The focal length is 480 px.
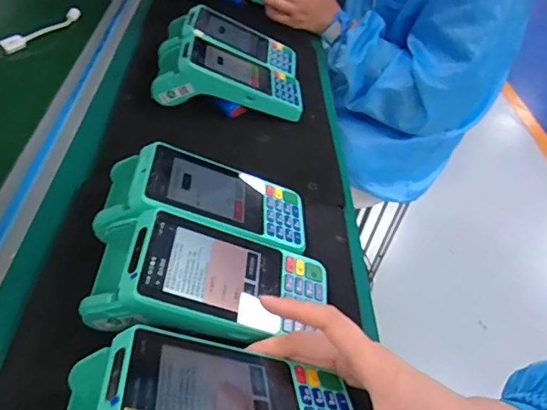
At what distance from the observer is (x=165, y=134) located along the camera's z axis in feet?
1.701

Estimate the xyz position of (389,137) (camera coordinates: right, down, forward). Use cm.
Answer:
(20.6, -12.0, 86.1)

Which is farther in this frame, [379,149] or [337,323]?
[379,149]

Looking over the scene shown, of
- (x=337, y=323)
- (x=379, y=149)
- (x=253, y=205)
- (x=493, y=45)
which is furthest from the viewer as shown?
(x=379, y=149)

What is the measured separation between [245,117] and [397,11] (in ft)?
1.303

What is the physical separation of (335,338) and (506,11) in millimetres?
615

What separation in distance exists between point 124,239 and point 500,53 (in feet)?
2.142

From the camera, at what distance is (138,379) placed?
0.818 ft

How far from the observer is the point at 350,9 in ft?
3.064

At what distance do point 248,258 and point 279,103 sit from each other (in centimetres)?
25.8

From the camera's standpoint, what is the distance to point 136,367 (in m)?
0.255

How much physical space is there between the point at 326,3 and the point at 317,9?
1.11 inches

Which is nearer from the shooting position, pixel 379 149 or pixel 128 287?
pixel 128 287

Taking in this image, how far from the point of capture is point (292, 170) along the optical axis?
511 mm

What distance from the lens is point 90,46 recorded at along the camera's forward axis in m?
0.669

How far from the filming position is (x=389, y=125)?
2.757ft

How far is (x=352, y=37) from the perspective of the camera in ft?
2.488

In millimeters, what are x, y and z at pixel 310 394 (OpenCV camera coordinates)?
(22, 116, 293)

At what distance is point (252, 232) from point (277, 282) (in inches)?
2.03

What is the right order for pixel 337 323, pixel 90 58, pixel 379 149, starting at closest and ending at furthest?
pixel 337 323 < pixel 90 58 < pixel 379 149

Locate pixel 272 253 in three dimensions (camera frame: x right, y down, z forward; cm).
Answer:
(-0.1, 3.7, 36.7)

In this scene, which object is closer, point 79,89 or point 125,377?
point 125,377

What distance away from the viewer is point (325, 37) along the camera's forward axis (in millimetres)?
778
